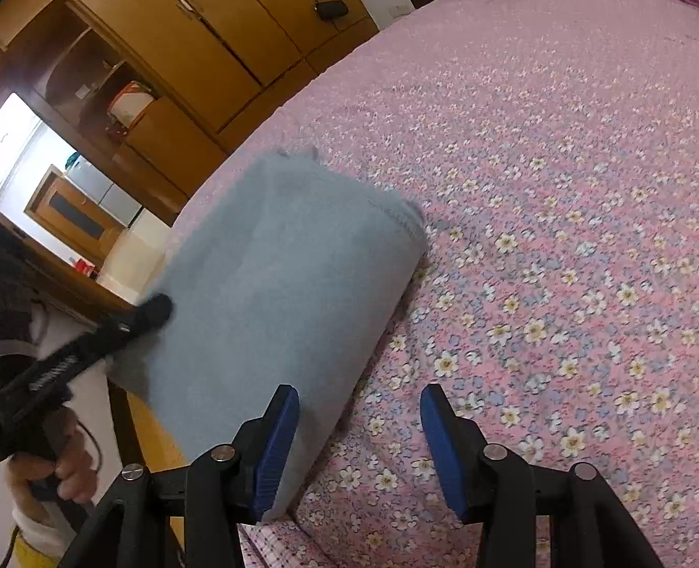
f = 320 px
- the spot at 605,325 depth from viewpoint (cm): 9.4
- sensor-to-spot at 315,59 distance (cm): 166.6
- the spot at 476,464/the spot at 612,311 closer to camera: spot at 476,464
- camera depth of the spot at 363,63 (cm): 44.5
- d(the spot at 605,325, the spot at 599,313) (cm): 0.6
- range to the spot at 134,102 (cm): 119.8
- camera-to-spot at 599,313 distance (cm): 9.8
